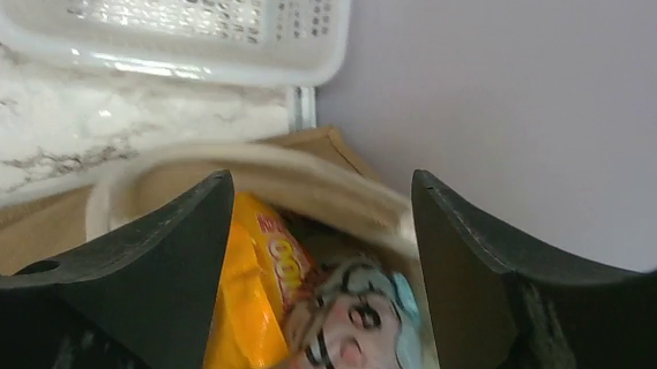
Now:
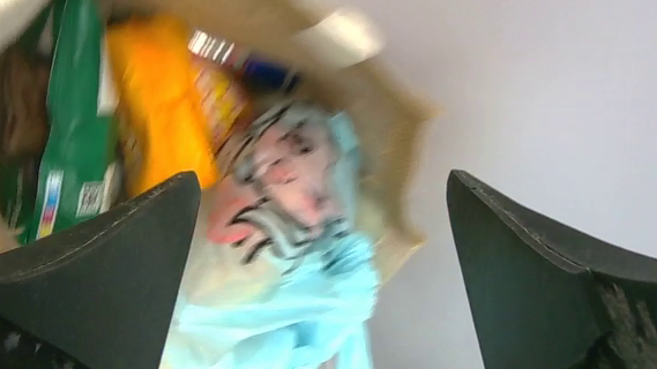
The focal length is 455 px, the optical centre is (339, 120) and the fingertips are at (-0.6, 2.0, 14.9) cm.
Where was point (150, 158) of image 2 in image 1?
[223, 331]
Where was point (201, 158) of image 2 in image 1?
[271, 331]
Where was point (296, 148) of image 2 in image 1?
[364, 323]
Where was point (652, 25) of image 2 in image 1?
out of view
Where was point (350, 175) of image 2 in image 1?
[414, 339]
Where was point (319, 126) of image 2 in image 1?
[383, 293]
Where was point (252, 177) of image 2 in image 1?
[325, 357]
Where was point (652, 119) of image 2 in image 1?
out of view
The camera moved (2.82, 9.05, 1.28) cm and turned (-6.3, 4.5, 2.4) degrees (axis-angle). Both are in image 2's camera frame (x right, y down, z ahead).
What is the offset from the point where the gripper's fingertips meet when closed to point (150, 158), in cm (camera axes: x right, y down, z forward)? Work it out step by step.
In image 1: (223, 331)
Lens distortion: small
Without the rotation = (223, 331) rotated by (6.3, -4.5, -2.4) degrees = (198, 282)
Parallax in y = 282 - 158 = 124 px
Pixels from centre = 282 - 120 = 162 px
Depth = (focal length * move down - pixels from centre * move ahead) / parallax = (455 * 9.05 - 162 * 1.28) / 124 = (4117.75 - 207.36) / 124 = 3910.39 / 124 = 31.5 cm
Right of the camera = (x - centre x) * depth / focal length = (150 - 339) * 31.5 / 455 = -13.1 cm
Down from the camera = (y - centre y) * depth / focal length = (158 - 120) * 31.5 / 455 = 2.6 cm
From the fingertips = (right, down, depth) - fingertips = (-13.1, 2.6, 31.5) - (-0.6, 2.0, 14.9) = (-12.5, 0.6, 16.6) cm
If I closed now, would that point be between the fingertips? no
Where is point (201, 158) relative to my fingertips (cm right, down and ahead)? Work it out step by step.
In image 1: (271, 331)
Lens distortion: small
Without the rotation = (271, 331) rotated by (6.3, -4.5, -2.4) degrees = (245, 279)
Parallax in y = 279 - 158 = 121 px
Pixels from centre = 279 - 120 = 159 px
Depth = (focal length * move down - pixels from centre * move ahead) / parallax = (455 * 9.05 - 159 * 1.28) / 121 = (4117.75 - 203.52) / 121 = 3914.23 / 121 = 32.3 cm
Right of the camera = (x - centre x) * depth / focal length = (201 - 339) * 32.3 / 455 = -9.8 cm
Down from the camera = (y - centre y) * depth / focal length = (158 - 120) * 32.3 / 455 = 2.7 cm
From the fingertips = (right, down, depth) - fingertips = (-9.8, 2.7, 32.3) - (-0.6, 2.0, 14.9) = (-9.2, 0.7, 17.4) cm
If I closed now, would that point be between the fingertips? no
